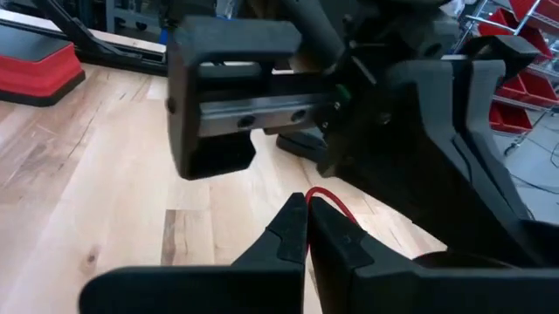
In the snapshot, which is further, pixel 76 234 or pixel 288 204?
pixel 76 234

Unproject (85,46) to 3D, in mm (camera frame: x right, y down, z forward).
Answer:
(-325, -186, 464)

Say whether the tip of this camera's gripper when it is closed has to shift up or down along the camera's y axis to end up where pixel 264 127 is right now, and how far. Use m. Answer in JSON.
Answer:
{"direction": "up", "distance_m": 0.029}

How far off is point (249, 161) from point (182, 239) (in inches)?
6.87

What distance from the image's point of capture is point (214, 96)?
0.272 ft

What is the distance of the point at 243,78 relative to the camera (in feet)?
0.285

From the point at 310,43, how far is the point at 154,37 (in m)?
2.703

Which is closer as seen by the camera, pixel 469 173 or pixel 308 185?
pixel 469 173

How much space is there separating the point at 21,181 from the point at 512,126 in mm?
3725

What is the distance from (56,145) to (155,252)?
179 mm

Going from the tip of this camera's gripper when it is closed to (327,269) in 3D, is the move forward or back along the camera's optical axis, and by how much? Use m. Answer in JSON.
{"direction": "back", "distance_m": 0.033}

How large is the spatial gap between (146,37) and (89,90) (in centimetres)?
233.9

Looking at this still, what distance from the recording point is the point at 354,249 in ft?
0.213

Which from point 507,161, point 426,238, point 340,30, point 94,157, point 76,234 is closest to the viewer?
point 340,30

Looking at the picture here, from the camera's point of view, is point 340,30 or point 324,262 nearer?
point 324,262

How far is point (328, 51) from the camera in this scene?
0.116 metres

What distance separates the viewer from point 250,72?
8.7 cm

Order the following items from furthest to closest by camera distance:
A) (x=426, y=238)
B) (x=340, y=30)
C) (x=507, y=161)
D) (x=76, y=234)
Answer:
(x=507, y=161) → (x=426, y=238) → (x=76, y=234) → (x=340, y=30)

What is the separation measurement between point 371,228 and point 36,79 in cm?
44.2

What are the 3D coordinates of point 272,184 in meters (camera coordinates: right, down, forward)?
(-0.010, 0.033, 0.357)

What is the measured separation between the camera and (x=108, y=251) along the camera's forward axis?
226mm

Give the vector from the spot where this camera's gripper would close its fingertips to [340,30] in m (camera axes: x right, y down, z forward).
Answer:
(0.013, -0.070, 0.005)

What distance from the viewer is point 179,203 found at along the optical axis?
28.8 cm

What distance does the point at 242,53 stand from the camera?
0.219 feet

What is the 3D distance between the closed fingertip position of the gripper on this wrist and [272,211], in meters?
0.213

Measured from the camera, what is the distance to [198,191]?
31.0 cm

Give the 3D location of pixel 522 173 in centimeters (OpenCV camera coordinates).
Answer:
(246.2, 14.7, 284.8)
